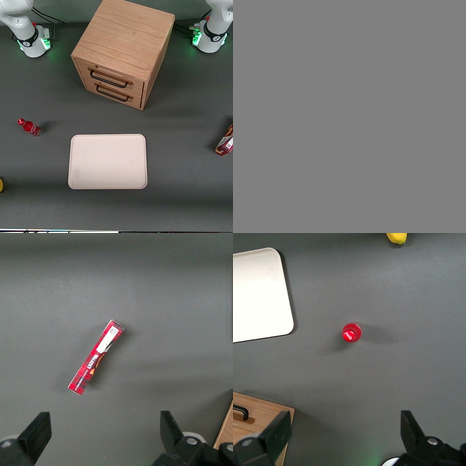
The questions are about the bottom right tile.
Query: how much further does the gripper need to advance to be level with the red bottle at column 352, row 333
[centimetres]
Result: around 29.2 centimetres
